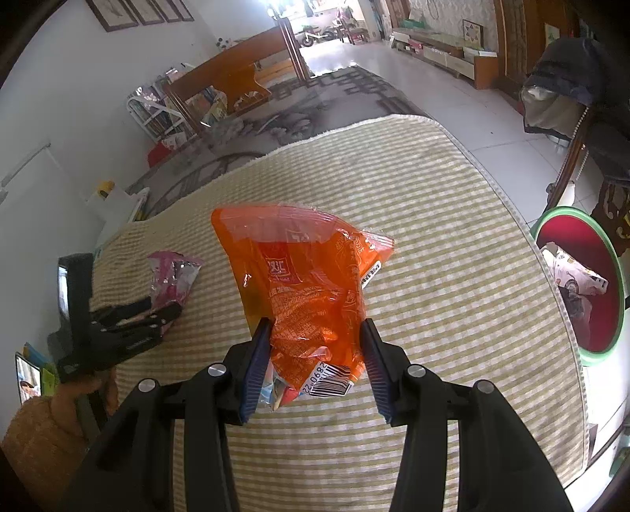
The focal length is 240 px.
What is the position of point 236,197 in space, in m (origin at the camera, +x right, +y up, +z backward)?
(-0.119, 0.102, -0.341)

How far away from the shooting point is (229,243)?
0.117 m

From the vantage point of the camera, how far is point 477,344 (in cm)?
15.5

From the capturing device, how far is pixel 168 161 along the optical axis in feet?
1.935

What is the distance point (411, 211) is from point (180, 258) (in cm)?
26.5

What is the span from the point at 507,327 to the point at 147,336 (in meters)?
0.323

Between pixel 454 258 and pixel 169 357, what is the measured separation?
1.104 feet

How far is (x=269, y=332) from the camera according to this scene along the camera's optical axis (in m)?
0.107

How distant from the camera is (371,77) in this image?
1.385ft

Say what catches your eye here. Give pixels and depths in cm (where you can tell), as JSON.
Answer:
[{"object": "orange snack bag", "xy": [302, 275], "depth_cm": 11.6}, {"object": "green-rimmed red bin", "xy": [586, 283]}, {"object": "pink wrapper", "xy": [173, 280], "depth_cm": 25.3}]

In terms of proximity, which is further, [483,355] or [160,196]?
[160,196]

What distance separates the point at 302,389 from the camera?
11.0 centimetres

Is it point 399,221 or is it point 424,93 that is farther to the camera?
point 424,93

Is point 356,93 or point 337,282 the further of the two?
point 356,93

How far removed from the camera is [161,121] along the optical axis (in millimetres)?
810

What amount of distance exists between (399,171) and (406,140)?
65mm

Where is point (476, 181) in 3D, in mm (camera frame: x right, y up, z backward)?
(182, 95, -217)

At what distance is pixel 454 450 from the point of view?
0.395 feet
